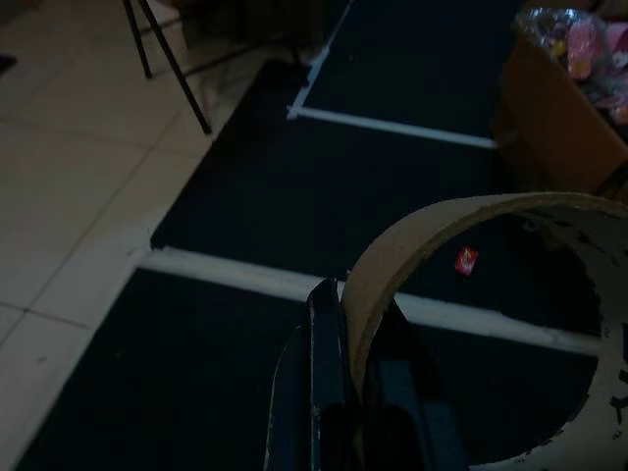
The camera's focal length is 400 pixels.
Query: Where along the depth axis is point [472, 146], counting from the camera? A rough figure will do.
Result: Estimated at 47 in.
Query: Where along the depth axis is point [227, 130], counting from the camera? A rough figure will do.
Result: Estimated at 50 in.
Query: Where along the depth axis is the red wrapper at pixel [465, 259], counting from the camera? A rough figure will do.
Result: Estimated at 37 in.
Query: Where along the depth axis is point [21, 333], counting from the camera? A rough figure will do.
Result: Estimated at 35 in.
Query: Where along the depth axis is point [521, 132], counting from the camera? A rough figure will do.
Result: Estimated at 39 in.
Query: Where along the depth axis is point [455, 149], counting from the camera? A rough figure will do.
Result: Estimated at 47 in.
